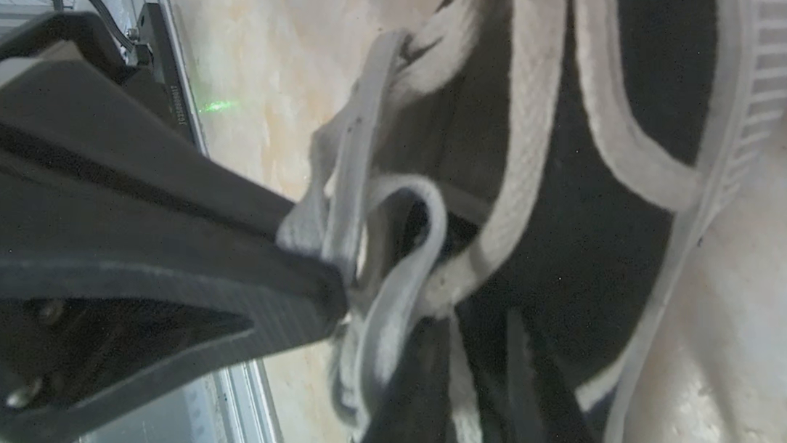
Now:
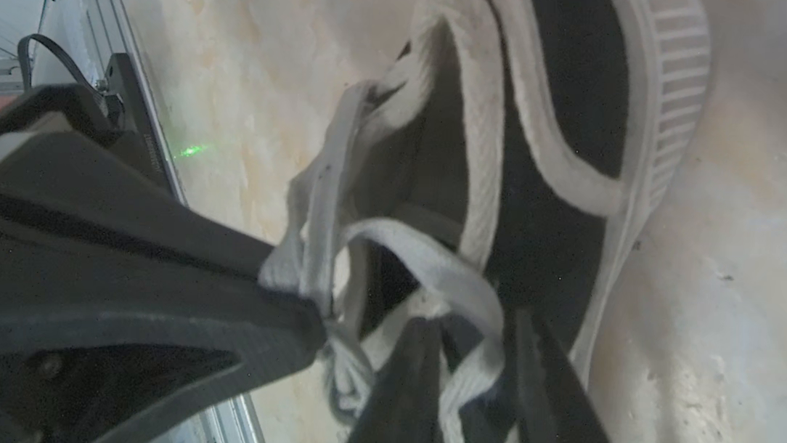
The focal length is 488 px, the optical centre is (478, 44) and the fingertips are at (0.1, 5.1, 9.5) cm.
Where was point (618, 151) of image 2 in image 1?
[695, 133]
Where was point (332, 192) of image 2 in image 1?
[363, 148]
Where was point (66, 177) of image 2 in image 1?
[72, 110]
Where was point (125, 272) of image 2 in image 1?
[130, 220]
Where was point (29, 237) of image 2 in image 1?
[27, 173]
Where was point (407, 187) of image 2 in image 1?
[436, 158]
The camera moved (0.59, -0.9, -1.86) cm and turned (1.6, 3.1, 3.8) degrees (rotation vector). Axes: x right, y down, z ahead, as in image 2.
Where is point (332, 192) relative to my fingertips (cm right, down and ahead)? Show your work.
Match in image 1: (363, 148)
Lens distortion: small, but non-square pixels can throw off triangulation
Depth by eye: about 10.5 cm
Right of the camera: about -3.1 cm
Down from the camera: about 3.0 cm
Offset = (right, down, depth) - fingertips = (-3.1, 3.0, 10.5) - (0.1, 5.1, 9.5) = (-3.2, -2.1, 1.0) cm
Would the fingertips close on that exact spot? no
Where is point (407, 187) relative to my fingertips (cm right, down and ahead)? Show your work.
Match in image 1: (436, 158)
Lens distortion: small, but non-square pixels can throw off triangulation
Depth by eye: about 11.6 cm
Right of the camera: about -1.7 cm
Down from the camera: about 3.1 cm
Offset = (right, down, depth) - fingertips = (-1.7, 3.1, 11.6) - (0.1, 5.1, 9.5) = (-1.8, -2.0, 2.1) cm
Would the fingertips close on that exact spot? no
